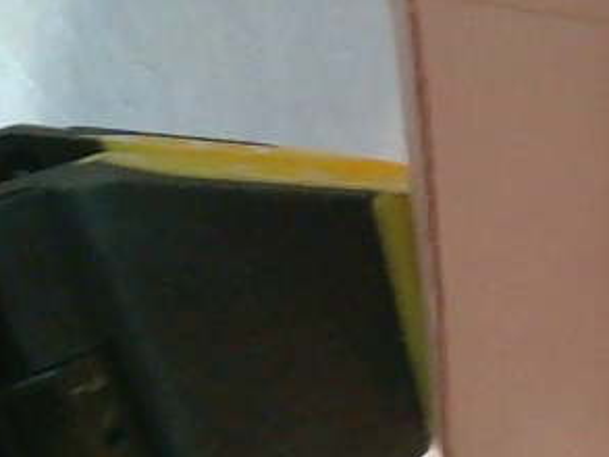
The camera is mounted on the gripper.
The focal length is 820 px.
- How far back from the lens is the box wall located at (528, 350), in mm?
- 130 millimeters
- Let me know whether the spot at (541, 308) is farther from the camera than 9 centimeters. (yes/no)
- yes
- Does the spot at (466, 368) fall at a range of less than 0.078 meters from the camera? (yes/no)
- no
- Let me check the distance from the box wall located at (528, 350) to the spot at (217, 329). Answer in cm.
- 5.8 centimeters
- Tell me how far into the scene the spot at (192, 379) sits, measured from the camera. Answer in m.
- 0.096 meters
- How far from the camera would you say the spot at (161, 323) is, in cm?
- 9.4 centimeters
